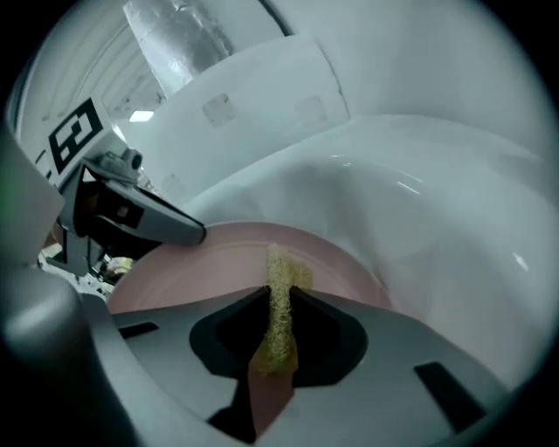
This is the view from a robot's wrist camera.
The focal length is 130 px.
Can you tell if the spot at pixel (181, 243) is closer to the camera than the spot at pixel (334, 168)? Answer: Yes
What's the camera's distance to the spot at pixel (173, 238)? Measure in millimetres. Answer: Approx. 97 mm
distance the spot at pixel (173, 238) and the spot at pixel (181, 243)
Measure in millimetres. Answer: Approx. 9 mm
